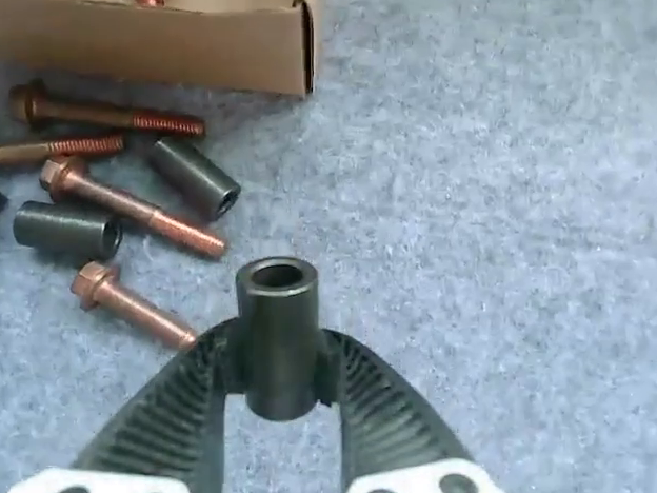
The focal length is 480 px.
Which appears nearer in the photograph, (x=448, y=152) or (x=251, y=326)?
(x=251, y=326)

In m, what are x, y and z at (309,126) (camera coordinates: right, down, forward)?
(-0.008, -0.049, 0.197)

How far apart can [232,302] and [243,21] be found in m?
0.100

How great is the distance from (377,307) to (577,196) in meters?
0.094

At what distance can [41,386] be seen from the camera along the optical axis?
7.10 inches

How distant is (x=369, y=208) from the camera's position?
19.3cm

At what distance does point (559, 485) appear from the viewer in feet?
0.595

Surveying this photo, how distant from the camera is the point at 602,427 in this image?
0.184m

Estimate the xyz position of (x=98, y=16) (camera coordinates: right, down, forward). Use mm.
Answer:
(-69, -69, 143)

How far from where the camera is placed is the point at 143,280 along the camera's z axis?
18.7cm

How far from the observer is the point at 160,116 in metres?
0.186

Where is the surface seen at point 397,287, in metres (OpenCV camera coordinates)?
(0.027, 0.016, 0.189)

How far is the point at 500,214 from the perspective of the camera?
7.65 inches

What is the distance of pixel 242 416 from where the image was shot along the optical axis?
0.181 metres

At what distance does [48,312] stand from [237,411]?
0.270 ft

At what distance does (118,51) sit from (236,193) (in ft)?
0.209

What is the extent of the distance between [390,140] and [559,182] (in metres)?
0.071

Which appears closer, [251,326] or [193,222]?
[251,326]

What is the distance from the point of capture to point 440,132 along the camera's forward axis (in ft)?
0.650

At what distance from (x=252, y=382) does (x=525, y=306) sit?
0.124m
